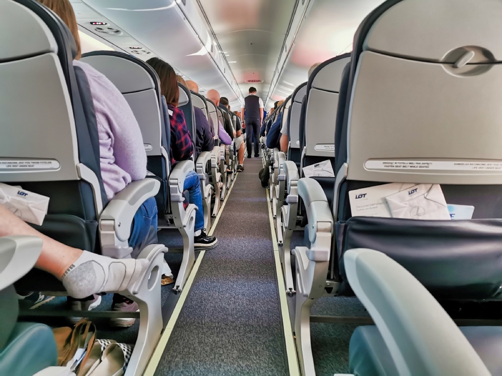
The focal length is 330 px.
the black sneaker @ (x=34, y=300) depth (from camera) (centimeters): 140
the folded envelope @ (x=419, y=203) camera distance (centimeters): 86
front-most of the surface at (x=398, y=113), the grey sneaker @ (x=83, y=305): surface at (x=398, y=113)
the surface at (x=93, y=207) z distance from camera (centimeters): 92
